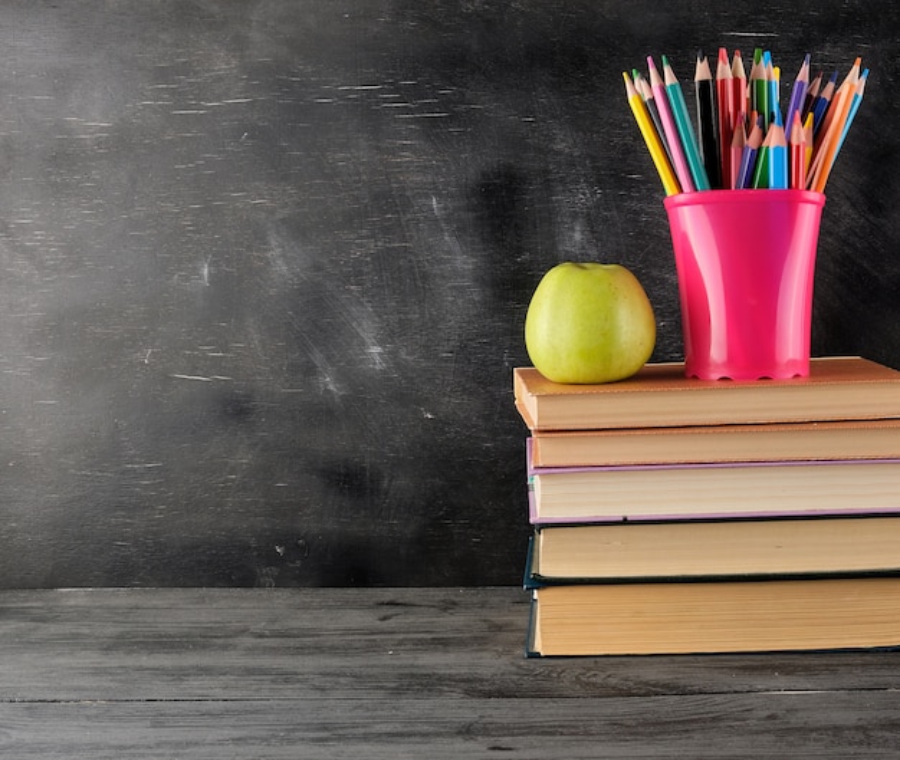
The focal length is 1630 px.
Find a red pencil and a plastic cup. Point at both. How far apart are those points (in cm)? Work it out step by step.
Red pencil: pixel (725, 112), depth ≈ 91.7 cm
Plastic cup: pixel (745, 280), depth ≈ 92.1 cm
Gap in the image plane ≈ 9.5 cm
Depth gap = 92.1 - 91.7 = 0.4 cm
Total distance = sqrt(gap in the image plane^2 + depth gap^2) = sqrt(9.5^2 + 0.4^2) = 9.5 cm
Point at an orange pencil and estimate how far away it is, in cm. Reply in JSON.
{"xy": [833, 130], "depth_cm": 92.0}
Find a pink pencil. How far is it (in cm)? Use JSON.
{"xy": [670, 128], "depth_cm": 91.5}
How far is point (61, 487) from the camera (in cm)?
107.2
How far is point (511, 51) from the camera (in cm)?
104.1
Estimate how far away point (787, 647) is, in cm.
89.9
